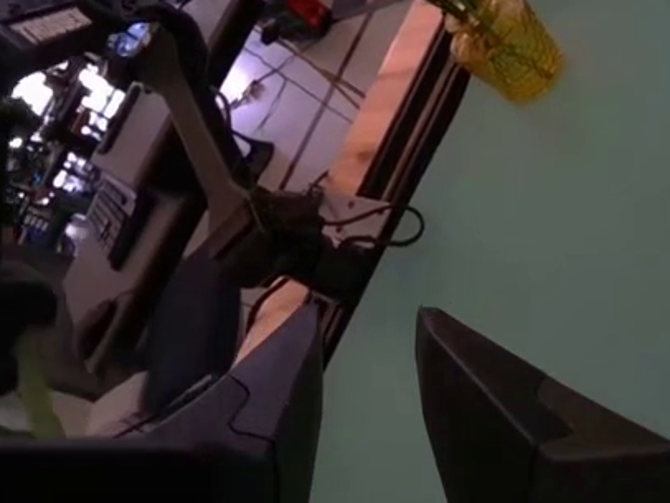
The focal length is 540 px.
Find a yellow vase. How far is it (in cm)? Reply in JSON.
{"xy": [505, 50], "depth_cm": 44.9}
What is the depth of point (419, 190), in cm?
53.9
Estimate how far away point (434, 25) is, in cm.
63.6
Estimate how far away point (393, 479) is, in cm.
41.7
